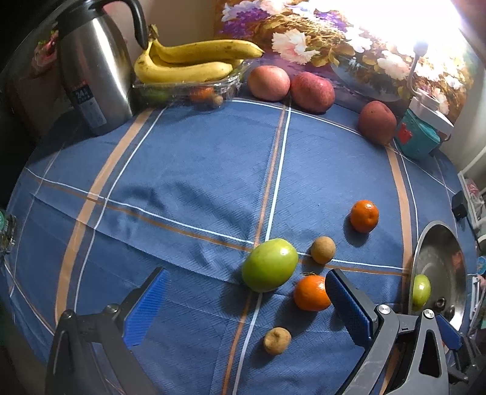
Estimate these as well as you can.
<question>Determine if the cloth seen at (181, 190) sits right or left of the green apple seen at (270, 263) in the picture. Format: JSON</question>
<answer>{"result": "left"}</answer>
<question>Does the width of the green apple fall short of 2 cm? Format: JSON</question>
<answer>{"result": false}</answer>
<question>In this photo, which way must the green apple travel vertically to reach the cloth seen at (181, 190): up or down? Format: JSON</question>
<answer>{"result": "up"}</answer>
